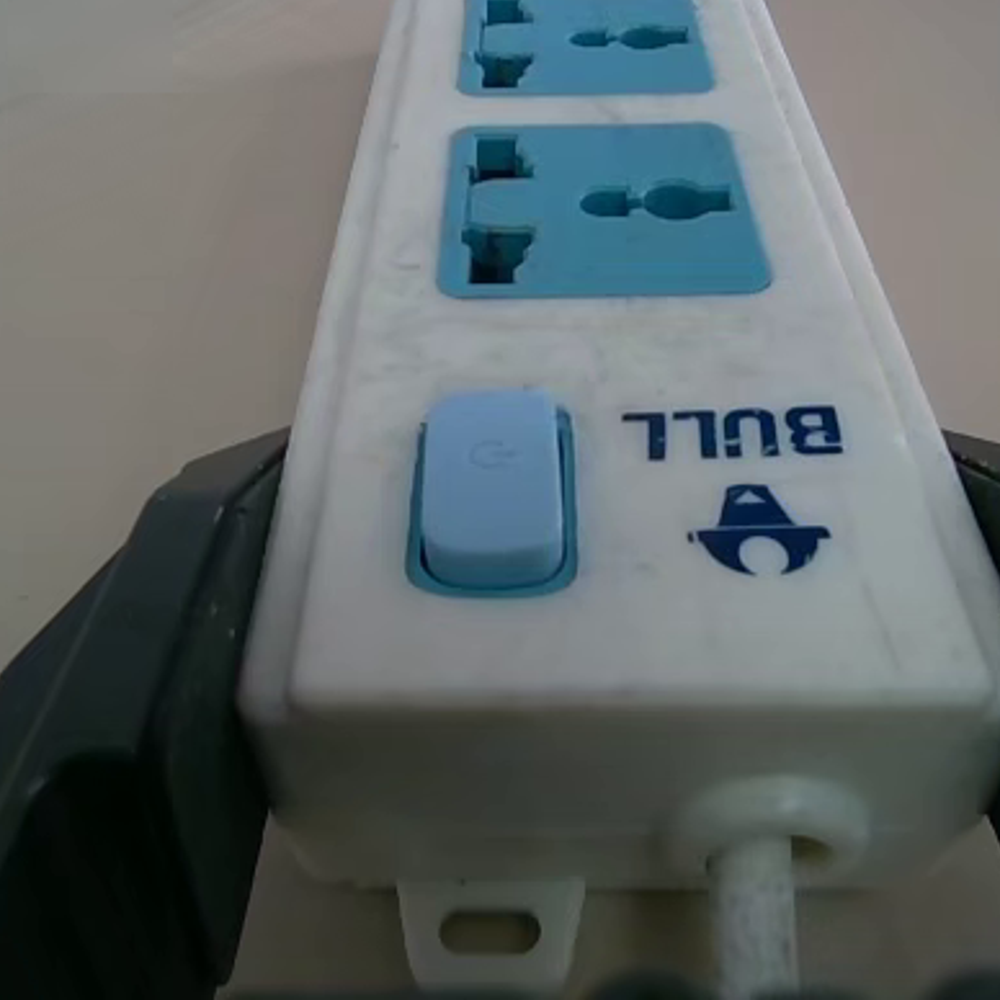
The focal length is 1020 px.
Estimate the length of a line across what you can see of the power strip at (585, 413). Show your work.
True span ≈ 5.8 cm
Edges: (271, 540), (881, 295)
Apparent span = sqrt((881 - 271)^2 + (540 - 295)^2) = 657 px
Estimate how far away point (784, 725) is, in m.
0.067
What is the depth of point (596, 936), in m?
0.091
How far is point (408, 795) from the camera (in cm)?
7.2
